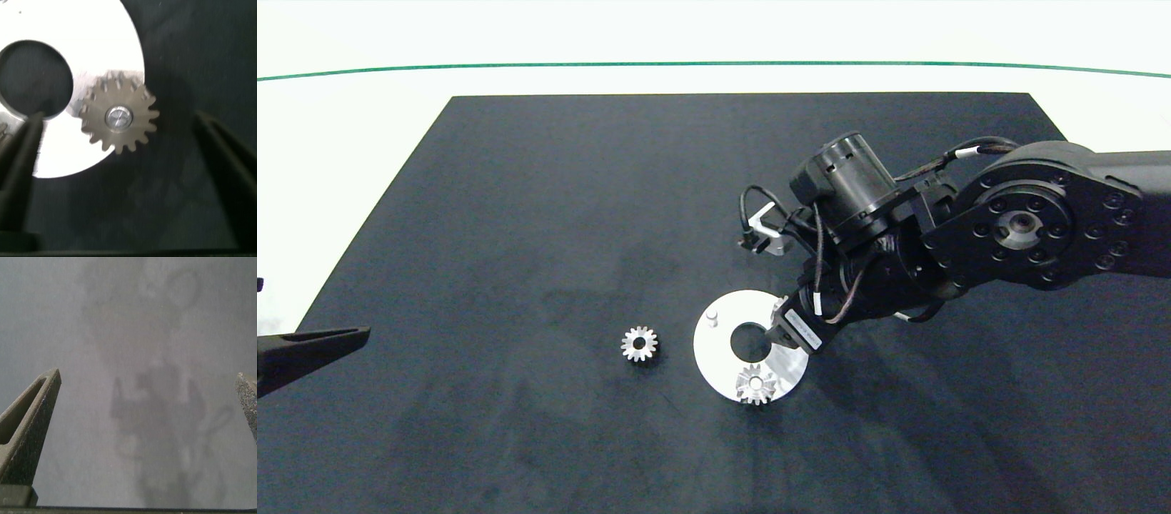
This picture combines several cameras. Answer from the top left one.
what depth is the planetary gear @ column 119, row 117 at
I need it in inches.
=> Looks like 5.0 in.
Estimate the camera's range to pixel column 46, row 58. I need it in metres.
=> 0.139 m, roughly.
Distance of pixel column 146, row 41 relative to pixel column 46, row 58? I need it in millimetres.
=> Estimated: 62 mm.
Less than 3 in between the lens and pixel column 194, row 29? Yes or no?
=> No.
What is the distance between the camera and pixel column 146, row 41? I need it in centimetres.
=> 14.3 cm.
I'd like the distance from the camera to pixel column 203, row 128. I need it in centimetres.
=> Depth: 12.0 cm.
